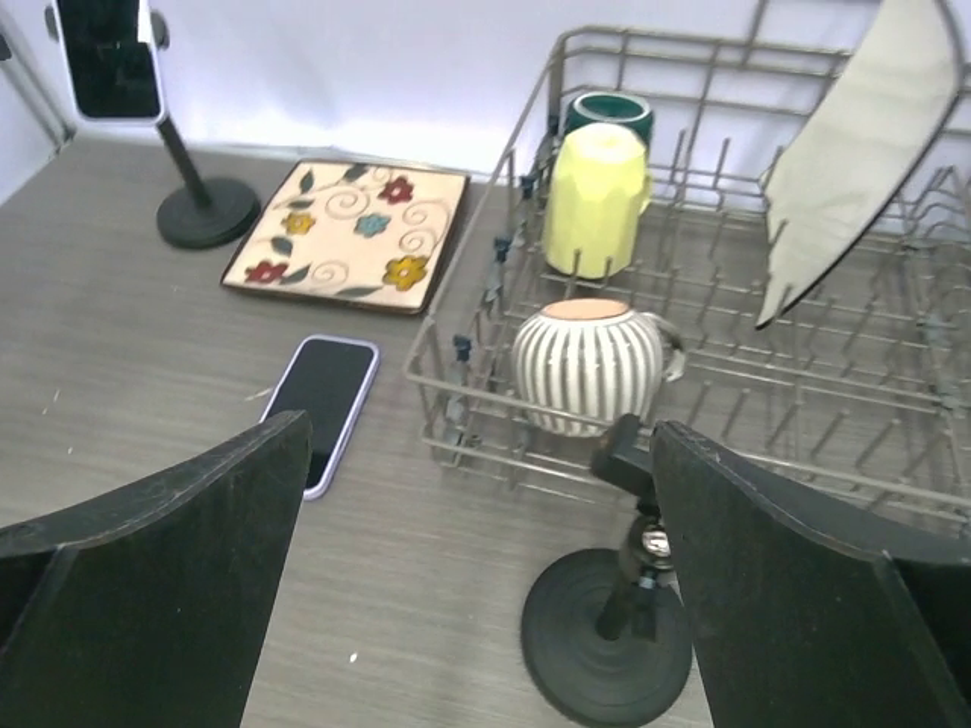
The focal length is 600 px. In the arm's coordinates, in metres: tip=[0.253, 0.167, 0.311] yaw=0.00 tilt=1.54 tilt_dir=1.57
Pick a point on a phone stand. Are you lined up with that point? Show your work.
Phone stand: at (604, 633)
Going straight down, the gripper lands at: (508, 674)
Offset right in the image ≈ 0.061 m
Offset up in the image ≈ 0.018 m
Image right, in the arm's axes = (cos(yaw), sin(yaw)) = (cos(0.00), sin(0.00)) = (1.000, 0.000)
Image up, in the arm's axes = (-sin(yaw), cos(yaw)) = (0.000, 1.000)
Move = offset right · image right + offset up · image up = 0.061 · (1.000, 0.000) + 0.018 · (0.000, 1.000) = (0.061, 0.018) m
New position = tip + move = (0.253, 0.167) + (0.061, 0.018) = (0.314, 0.185) m
Distance to move = √(0.061² + 0.018²) = 0.064 m
Lined up (within 0.02 m)? 0.064 ≥ 0.02, so no
